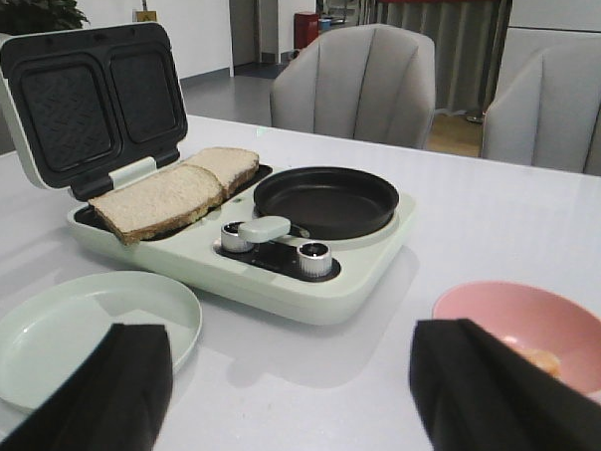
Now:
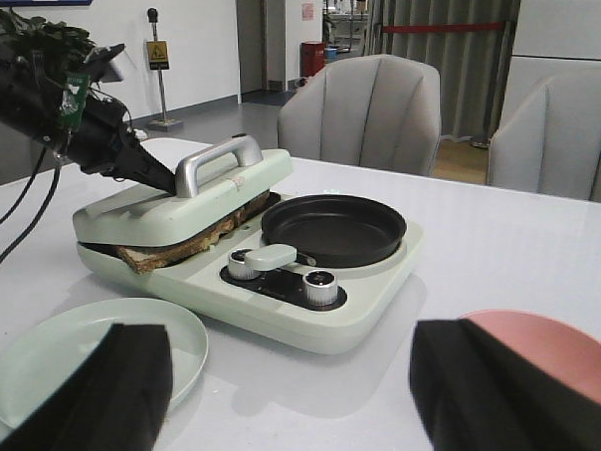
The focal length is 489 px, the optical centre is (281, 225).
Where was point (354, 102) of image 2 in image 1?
[348, 73]
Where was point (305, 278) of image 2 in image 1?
[299, 250]
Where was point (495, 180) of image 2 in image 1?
[488, 154]
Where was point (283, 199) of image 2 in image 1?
[275, 172]
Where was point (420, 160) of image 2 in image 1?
[414, 134]
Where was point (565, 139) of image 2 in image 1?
[560, 112]
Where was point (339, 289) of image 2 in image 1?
[333, 260]
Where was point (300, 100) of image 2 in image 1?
[293, 71]
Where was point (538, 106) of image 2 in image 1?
[534, 77]
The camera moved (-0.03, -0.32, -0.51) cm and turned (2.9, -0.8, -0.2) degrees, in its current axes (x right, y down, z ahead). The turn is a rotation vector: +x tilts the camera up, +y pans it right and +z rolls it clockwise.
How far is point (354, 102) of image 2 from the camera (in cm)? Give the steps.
In image 1: (348, 73)
Lens distortion: small
With the camera's turn undone = (348, 73) rotated by (-2.9, 0.8, 0.2) degrees = (354, 100)
Parallax in y = 100 - 102 = -2 px, too small to triangulate
Depth by eye ≈ 143.9 cm
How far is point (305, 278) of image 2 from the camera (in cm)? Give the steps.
In image 1: (299, 250)
Lens distortion: small
With the camera's turn undone = (299, 250) rotated by (-2.9, 0.8, 0.2) degrees = (306, 275)
Parallax in y = 275 - 278 = -3 px, too small to triangulate
Depth by eye ≈ 44.3 cm
